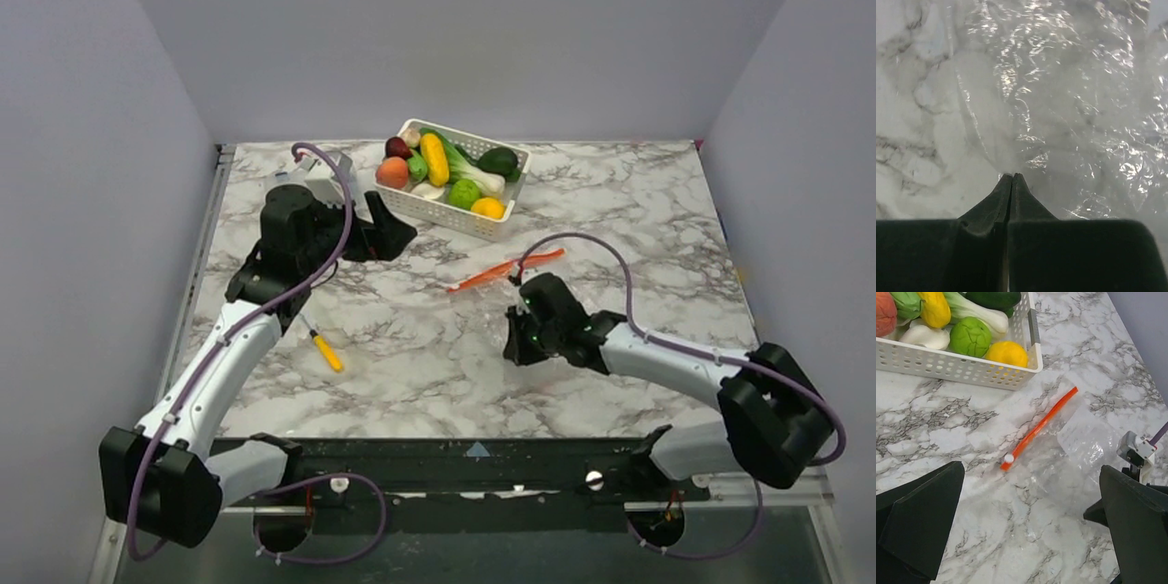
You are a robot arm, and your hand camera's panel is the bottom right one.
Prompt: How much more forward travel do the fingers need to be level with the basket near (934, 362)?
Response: Approximately 235mm

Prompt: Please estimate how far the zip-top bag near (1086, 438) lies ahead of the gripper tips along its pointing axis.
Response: Approximately 264mm

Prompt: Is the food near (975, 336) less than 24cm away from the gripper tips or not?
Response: No

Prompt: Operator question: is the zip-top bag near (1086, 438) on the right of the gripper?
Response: Yes

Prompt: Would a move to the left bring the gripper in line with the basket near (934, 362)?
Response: Yes

